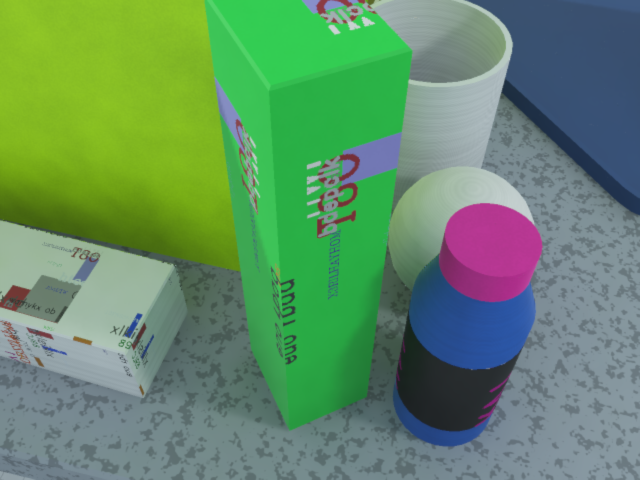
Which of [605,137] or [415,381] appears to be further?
[605,137]

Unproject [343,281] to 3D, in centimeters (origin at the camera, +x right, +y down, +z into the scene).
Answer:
(0.8, 1.3, 21.8)

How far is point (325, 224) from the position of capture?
0.192 m

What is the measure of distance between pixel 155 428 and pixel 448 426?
0.121m

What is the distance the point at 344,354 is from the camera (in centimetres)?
25.5

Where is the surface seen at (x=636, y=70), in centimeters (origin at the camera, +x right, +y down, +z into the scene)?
(20.6, -11.0, 44.1)

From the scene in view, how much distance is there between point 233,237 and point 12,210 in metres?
0.123

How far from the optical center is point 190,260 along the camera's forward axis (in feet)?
1.116

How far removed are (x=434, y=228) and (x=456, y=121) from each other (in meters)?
0.064

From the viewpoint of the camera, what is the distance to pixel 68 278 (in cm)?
28.7

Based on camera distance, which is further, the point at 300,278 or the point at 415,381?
the point at 415,381

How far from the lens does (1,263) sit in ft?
0.957

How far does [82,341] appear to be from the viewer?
0.878 ft

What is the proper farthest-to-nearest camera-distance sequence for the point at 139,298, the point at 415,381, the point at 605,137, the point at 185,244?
1. the point at 605,137
2. the point at 185,244
3. the point at 139,298
4. the point at 415,381

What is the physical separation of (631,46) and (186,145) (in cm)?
33.4

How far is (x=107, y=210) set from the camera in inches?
12.85

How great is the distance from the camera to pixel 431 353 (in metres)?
0.234
